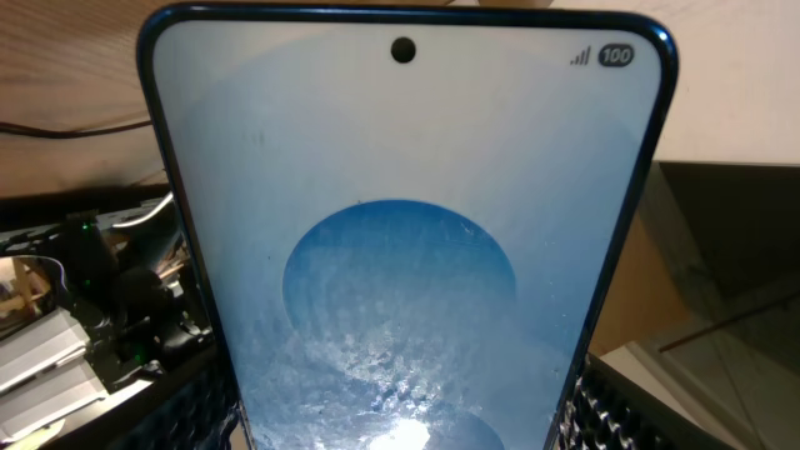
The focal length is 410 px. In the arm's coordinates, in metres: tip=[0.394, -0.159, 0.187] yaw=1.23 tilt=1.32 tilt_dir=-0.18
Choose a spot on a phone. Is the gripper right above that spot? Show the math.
Phone: at (406, 145)
Going straight down, the gripper lands at: (399, 369)
Offset right in the image ~ 0.027 m
Offset up in the image ~ 0.025 m
Image right, in the arm's axes = (cos(yaw), sin(yaw)) = (cos(1.23), sin(1.23)) = (0.334, 0.942)
Image up, in the arm's axes = (-sin(yaw), cos(yaw)) = (-0.942, 0.334)
Move = offset right * image right + offset up * image up = 0.027 * (0.334, 0.942) + 0.025 * (-0.942, 0.334) = (-0.015, 0.034) m
Target = tip + move = (0.394, -0.159) + (-0.015, 0.034) = (0.379, -0.125) m
Length of the move = sqrt((-0.015)**2 + 0.034**2) = 0.037 m
Lined up (within 0.02 m)? 0.037 >= 0.02, so no
